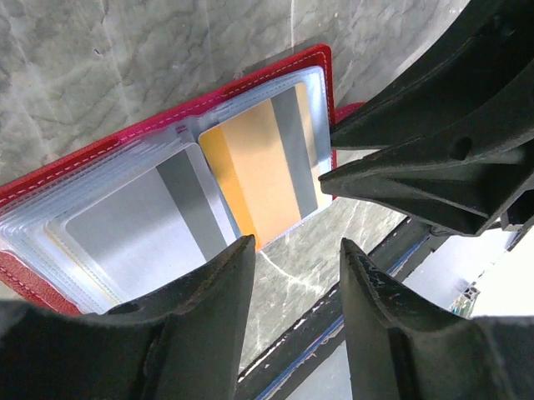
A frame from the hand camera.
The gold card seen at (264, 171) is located 4.5 cm from the end effector's fingertips.
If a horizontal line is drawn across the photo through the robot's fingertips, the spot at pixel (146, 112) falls above it.
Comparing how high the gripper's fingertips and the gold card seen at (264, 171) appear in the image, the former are lower.
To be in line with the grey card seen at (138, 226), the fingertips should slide 6.1 cm left.
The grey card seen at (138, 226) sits 13.9 cm from the camera.
